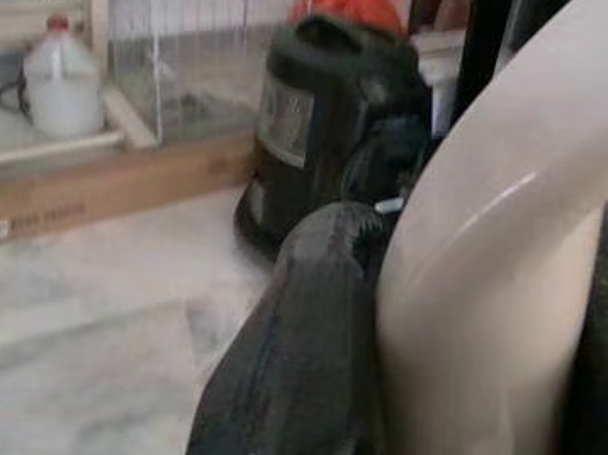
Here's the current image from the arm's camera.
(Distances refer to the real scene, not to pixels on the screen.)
Question: Can you measure the spot at (323, 97) to the spot at (306, 124)? No need to be exact.
Answer: 5 cm

Question: Can you measure the spot at (21, 201) to the spot at (34, 67)? No need to be exact.
Answer: 34 cm

Question: Can you measure the spot at (410, 252) to the spot at (112, 428)? No need to be exact.
Answer: 94 cm

Question: what is distance of the spot at (34, 67) to the camera
No need to be exact.
Answer: 135 cm

